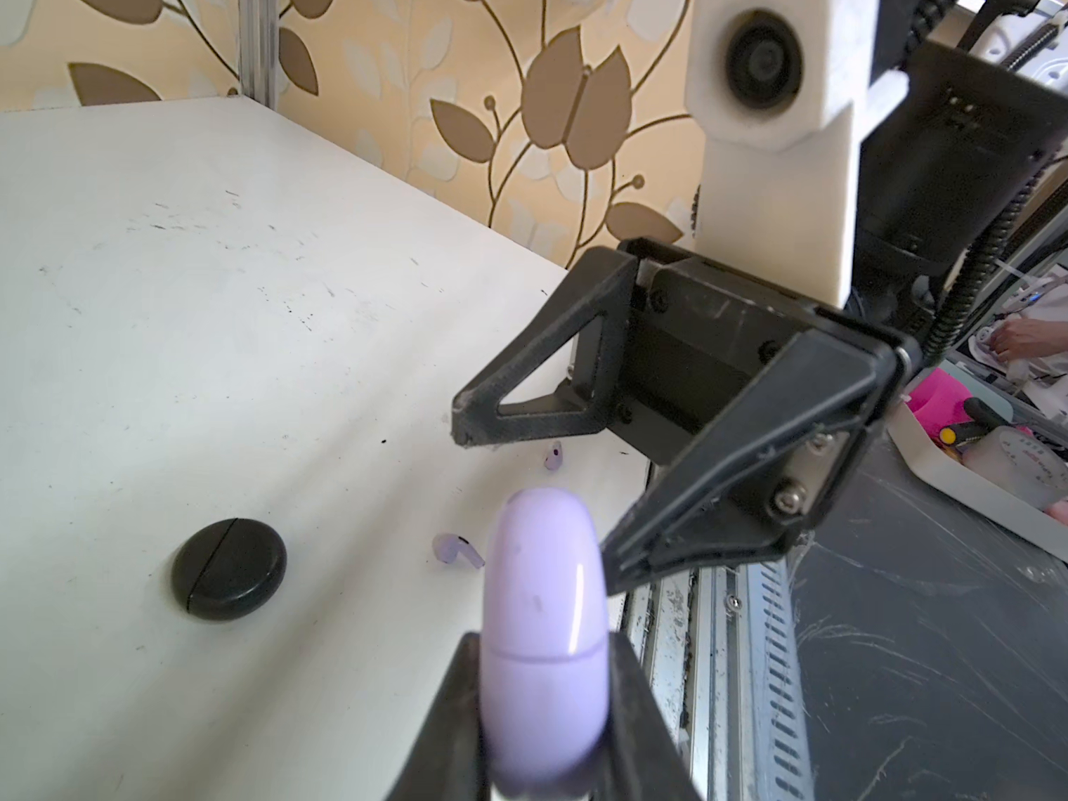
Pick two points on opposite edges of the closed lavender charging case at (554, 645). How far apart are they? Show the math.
Actual span ≈ 1.9 cm
Edge pixels: (480, 645), (608, 645)
Apparent span = 608 - 480 = 128 px
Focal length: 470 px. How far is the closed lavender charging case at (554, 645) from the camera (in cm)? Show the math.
Depth = focal length × actual span / apparent span = 470 × 1.9 / 128 = 7.0 cm
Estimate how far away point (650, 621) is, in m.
0.324
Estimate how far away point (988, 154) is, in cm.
15.0
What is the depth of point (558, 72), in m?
0.615
